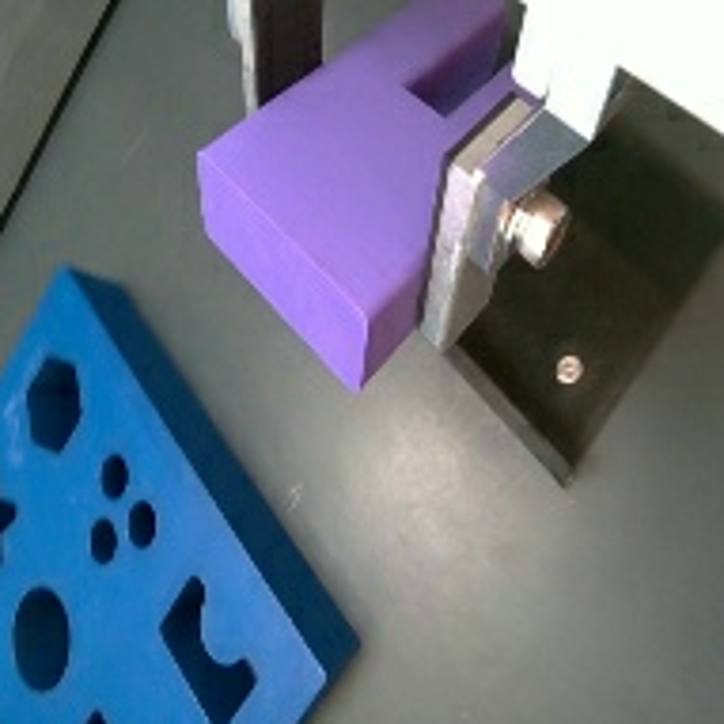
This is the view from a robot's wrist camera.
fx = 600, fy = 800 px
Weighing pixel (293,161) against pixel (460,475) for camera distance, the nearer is pixel (293,161).
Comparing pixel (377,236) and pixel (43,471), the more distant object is pixel (43,471).
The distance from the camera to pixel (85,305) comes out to three hundred twenty-six millimetres.
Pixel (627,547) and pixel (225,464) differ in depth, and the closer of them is pixel (627,547).
